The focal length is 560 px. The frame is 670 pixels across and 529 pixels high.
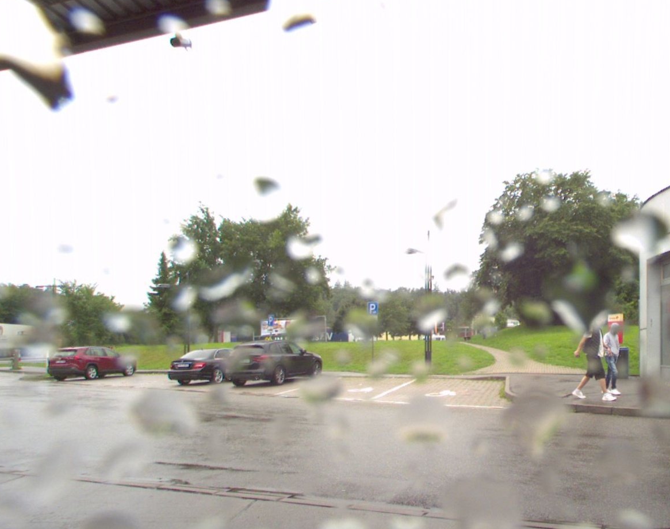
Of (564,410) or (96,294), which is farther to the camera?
(96,294)

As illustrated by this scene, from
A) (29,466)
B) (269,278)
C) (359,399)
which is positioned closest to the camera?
(29,466)

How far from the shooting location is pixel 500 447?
7.10 meters

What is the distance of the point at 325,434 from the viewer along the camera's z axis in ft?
29.6

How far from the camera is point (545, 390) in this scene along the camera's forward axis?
13.1 meters

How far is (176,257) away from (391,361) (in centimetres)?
3575

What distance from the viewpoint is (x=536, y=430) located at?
27.1 ft

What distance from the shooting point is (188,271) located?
5497 cm

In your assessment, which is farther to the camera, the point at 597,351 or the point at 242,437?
the point at 597,351

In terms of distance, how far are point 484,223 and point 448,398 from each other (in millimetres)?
33822

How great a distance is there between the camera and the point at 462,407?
11.7 m

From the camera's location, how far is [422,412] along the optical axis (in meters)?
11.2

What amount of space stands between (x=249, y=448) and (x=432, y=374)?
1466 centimetres

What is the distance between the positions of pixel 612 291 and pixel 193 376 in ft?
94.2

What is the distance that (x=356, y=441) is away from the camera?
8254 millimetres

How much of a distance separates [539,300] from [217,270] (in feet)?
100

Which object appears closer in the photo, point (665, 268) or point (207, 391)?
point (665, 268)

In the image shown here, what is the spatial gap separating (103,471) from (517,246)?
36.9 metres

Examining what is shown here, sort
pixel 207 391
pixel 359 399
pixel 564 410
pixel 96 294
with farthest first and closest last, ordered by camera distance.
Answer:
pixel 96 294 > pixel 207 391 > pixel 359 399 > pixel 564 410

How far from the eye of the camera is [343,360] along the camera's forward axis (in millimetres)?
30053

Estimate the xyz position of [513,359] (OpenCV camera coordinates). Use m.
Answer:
(8.21, 4.27, 24.34)

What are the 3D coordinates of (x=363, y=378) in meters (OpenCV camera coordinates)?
(1.21, 4.44, 22.07)

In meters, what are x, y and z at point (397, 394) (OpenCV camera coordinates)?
(1.81, 3.66, 15.73)
